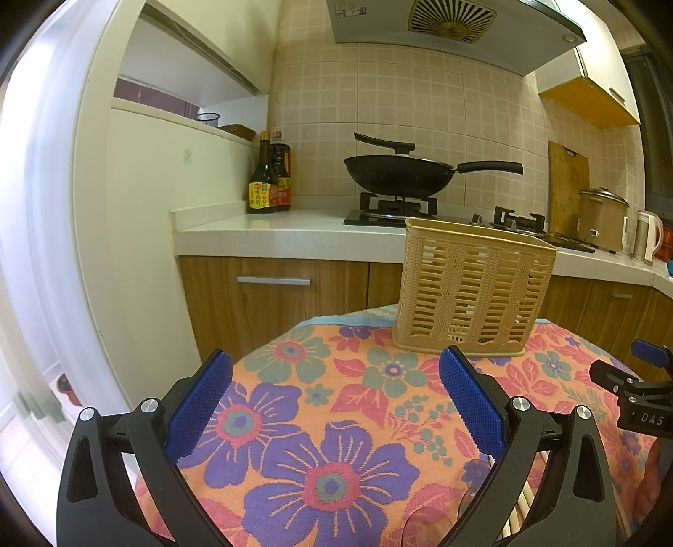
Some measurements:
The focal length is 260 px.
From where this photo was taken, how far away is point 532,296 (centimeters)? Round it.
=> It's 24 cm away.
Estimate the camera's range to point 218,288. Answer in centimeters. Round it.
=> That's 49 cm.
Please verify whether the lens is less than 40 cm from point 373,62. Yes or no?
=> no
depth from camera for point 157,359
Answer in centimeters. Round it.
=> Depth: 40 cm.
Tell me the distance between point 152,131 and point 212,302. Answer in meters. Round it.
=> Around 0.38 m, point to point.
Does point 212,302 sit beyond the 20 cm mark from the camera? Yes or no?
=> yes
